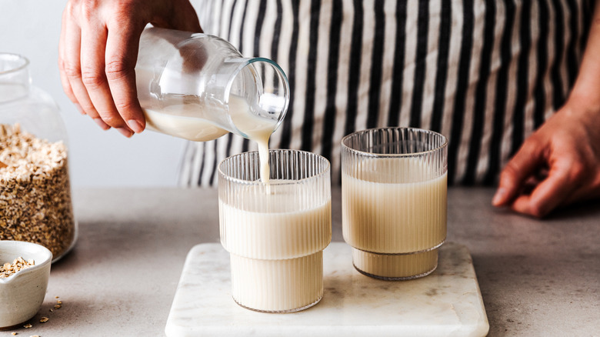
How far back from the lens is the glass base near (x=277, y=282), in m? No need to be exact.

Roughly 0.73 m from the viewpoint.

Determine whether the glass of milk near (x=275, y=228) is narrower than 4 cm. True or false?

False

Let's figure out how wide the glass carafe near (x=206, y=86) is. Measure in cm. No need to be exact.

Somewhere near 7 cm.

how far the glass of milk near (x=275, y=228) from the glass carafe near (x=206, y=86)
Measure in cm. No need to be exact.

Looks like 11 cm.

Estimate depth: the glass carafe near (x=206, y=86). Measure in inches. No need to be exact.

Its depth is about 28 in.

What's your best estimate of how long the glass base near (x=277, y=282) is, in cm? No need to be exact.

6 cm end to end.

